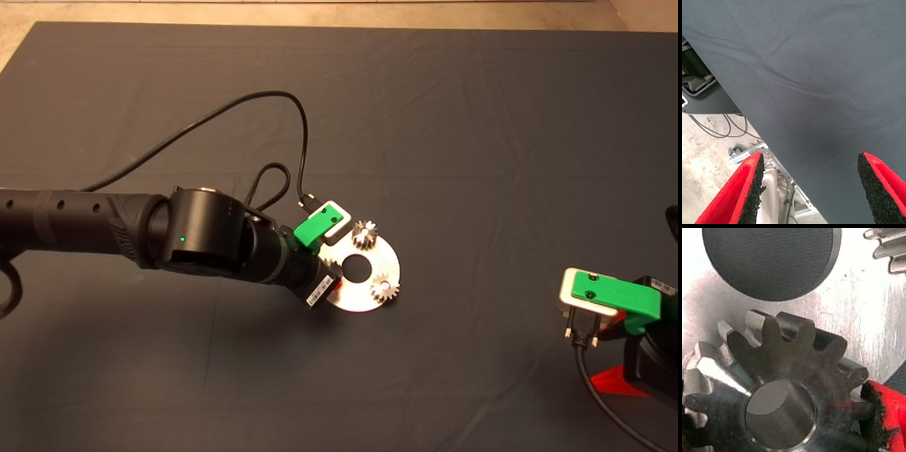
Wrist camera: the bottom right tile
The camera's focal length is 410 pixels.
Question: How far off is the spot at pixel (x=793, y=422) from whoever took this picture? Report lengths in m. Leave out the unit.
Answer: 0.088

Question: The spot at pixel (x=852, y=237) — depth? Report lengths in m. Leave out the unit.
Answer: 0.143

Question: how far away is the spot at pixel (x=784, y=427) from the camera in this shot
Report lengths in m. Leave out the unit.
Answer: 0.088

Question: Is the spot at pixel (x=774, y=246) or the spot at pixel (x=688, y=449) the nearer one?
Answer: spot at pixel (x=688, y=449)

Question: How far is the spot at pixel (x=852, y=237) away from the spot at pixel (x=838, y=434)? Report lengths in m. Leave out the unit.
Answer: 0.077

